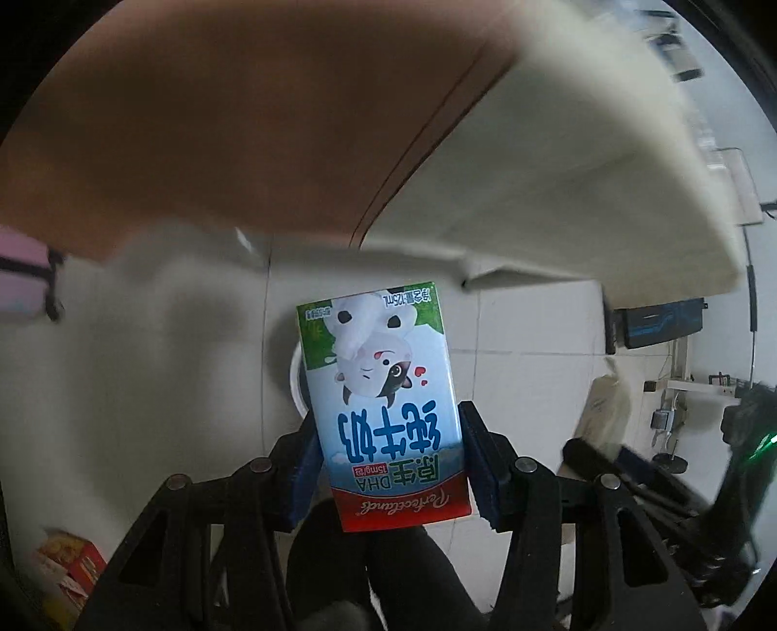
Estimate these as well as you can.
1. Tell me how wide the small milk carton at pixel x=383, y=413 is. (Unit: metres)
0.048 m
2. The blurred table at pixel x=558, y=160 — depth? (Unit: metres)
0.122 m
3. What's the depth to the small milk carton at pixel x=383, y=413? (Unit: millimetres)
94 mm
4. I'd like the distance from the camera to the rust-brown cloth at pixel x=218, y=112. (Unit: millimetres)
90 mm
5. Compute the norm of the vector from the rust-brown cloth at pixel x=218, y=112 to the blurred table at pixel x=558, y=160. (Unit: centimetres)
17.0 cm
